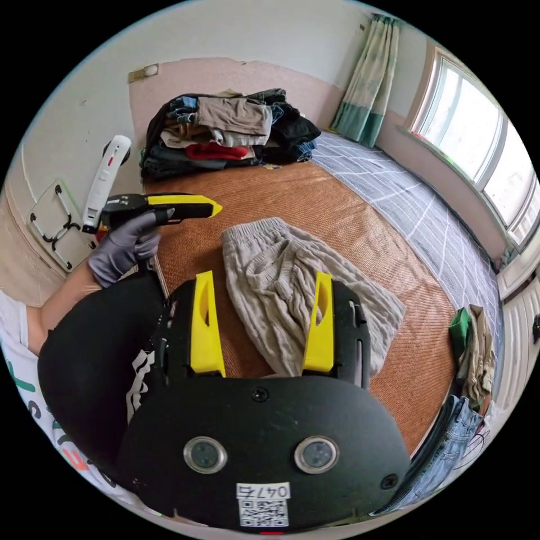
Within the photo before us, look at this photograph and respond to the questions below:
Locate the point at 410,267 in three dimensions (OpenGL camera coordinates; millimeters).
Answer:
(417, 19, -366)

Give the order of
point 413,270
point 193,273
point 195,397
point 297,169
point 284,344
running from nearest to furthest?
point 195,397
point 284,344
point 193,273
point 413,270
point 297,169

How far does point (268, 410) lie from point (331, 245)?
0.358 m

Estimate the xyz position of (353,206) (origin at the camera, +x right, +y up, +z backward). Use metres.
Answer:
(0.268, 0.222, -0.451)

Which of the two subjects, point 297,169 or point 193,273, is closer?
point 193,273

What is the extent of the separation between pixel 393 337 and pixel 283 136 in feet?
2.099

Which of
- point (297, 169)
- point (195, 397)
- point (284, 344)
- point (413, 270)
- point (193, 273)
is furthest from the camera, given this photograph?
point (297, 169)

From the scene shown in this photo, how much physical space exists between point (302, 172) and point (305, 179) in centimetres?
5.0

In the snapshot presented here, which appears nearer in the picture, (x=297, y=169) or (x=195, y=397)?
(x=195, y=397)

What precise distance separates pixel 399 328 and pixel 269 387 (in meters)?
0.373

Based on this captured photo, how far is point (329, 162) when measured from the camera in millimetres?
614

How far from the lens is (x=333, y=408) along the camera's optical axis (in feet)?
0.129

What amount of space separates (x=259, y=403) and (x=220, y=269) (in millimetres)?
260

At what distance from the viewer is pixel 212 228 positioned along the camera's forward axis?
1.069ft

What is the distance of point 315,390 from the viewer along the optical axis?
4.5cm

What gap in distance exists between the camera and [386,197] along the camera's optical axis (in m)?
0.552

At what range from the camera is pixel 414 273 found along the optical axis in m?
0.357

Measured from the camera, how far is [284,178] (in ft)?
1.529

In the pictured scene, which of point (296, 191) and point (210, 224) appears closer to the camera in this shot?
point (210, 224)

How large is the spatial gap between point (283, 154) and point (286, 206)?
281 mm

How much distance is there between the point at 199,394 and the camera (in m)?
0.043

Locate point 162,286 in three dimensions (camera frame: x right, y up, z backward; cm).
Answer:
(-20.2, -2.3, -25.2)

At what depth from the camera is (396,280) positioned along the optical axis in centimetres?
33.3
